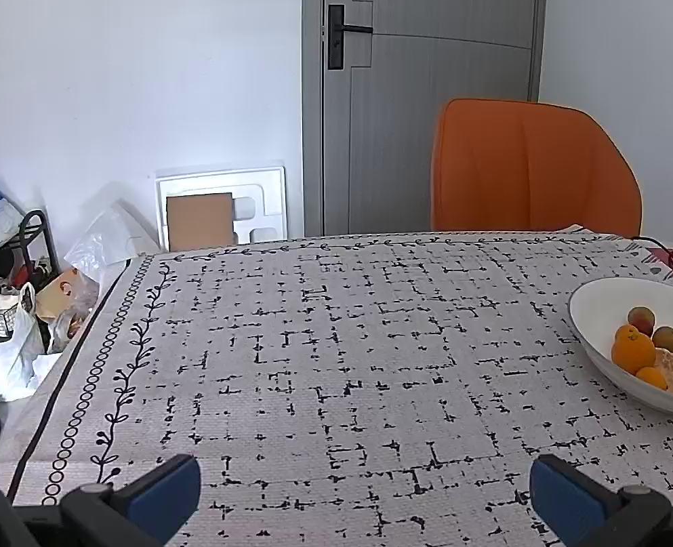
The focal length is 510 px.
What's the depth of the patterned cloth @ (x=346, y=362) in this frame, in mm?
approx. 367 mm
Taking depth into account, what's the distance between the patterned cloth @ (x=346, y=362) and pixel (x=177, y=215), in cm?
approx. 139.9 cm
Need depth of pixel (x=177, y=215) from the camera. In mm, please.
approx. 1632 mm
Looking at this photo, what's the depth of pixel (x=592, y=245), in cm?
approx. 58.8 cm
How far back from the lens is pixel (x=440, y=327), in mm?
approx. 410 mm
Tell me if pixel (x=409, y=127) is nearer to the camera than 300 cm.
yes
